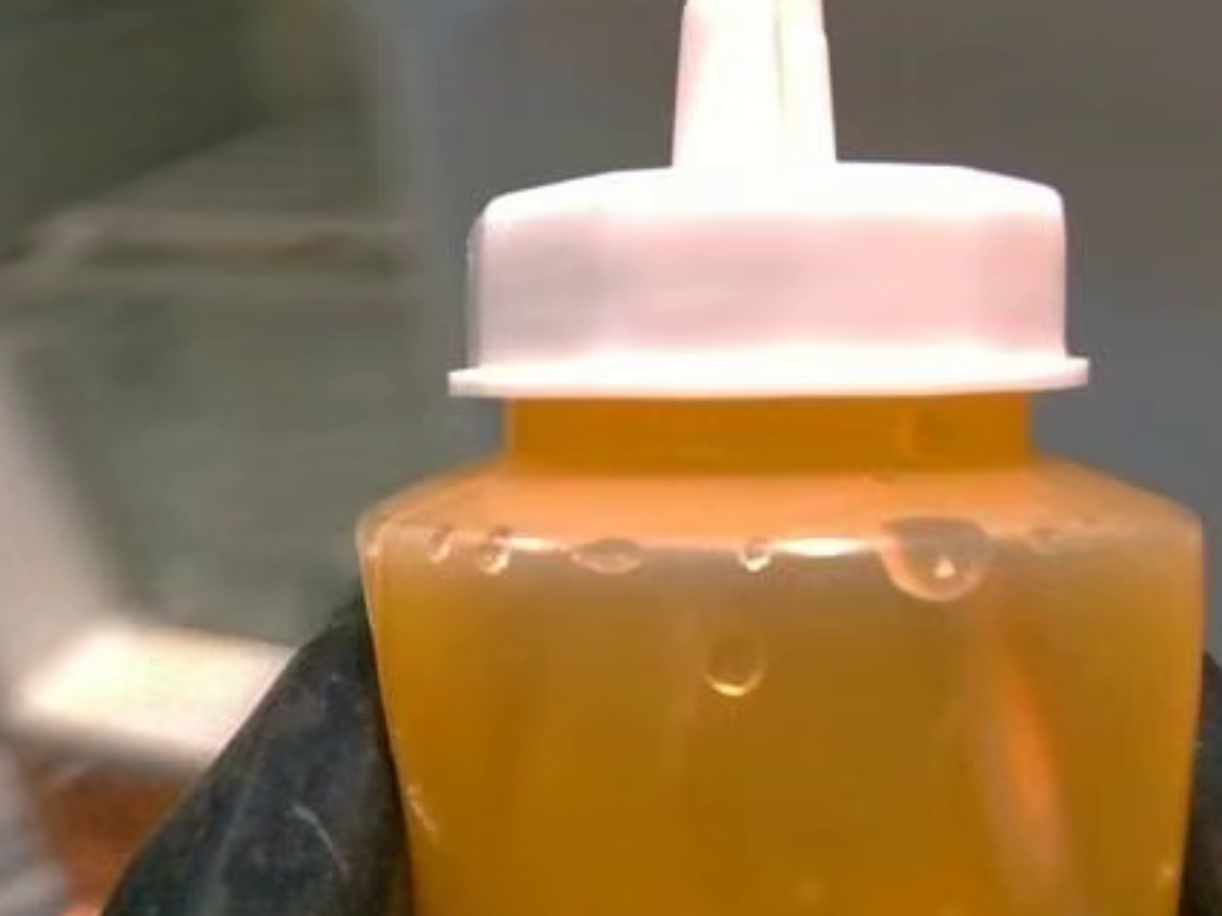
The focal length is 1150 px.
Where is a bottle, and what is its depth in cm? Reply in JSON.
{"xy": [788, 682], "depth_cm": 5.7}
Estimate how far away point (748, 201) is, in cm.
6.0
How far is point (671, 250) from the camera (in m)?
0.06
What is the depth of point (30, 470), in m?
0.61
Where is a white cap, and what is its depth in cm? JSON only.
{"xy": [771, 267], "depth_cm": 6.0}
